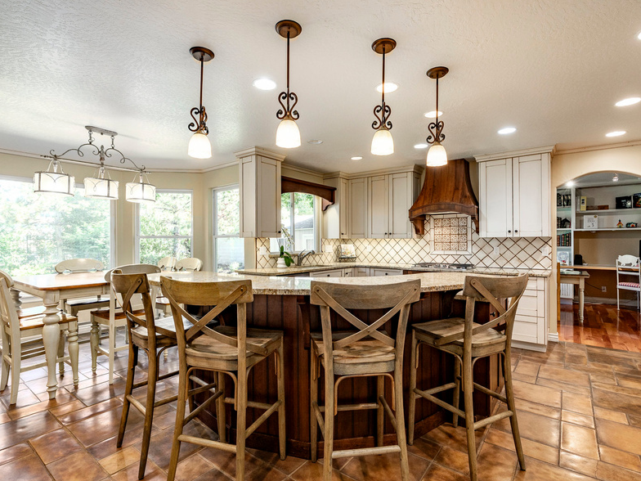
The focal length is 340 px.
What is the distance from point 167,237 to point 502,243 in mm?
5001

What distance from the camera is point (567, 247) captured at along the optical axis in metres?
7.21

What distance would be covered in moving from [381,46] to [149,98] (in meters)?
1.91

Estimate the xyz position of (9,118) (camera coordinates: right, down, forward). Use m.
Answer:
(-2.88, -1.13, 3.24)

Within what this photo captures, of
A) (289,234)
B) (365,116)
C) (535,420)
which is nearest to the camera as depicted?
(535,420)

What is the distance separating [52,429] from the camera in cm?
230

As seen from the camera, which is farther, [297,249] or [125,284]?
[297,249]

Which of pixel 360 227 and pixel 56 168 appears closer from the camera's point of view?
pixel 56 168

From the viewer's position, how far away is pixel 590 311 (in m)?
6.26

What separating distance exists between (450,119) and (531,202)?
180 cm

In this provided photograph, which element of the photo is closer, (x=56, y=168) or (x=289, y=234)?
(x=56, y=168)

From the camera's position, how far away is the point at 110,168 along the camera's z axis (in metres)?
5.12

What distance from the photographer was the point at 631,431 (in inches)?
86.5

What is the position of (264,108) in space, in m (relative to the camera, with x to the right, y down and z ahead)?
(-0.49, -1.14, 3.01)

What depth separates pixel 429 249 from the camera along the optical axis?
5317 mm

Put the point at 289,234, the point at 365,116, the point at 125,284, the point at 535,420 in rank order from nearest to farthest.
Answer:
the point at 125,284 < the point at 535,420 < the point at 365,116 < the point at 289,234

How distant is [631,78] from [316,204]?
4051 mm

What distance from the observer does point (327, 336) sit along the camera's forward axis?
1.47 meters

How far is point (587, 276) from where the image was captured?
5.57 meters

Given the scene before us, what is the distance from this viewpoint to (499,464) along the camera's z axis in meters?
1.88

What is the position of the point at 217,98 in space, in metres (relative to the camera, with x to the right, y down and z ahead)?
(-0.83, -1.14, 2.79)

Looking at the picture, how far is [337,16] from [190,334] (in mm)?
1738

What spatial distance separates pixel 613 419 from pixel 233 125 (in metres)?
3.95
